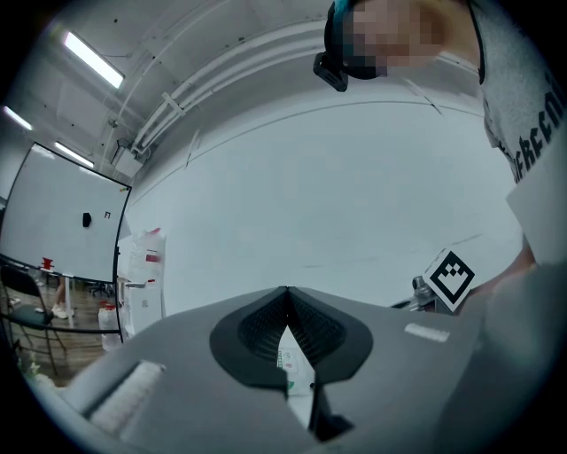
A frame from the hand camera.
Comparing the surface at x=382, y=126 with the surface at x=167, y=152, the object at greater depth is the surface at x=167, y=152.
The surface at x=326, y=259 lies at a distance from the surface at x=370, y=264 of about 0.186 metres.
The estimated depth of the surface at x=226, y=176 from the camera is 0.897 metres.
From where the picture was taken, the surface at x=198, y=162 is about 1.119 metres away.
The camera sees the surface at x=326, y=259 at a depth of 0.545 metres.
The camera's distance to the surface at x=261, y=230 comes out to 0.683 metres.
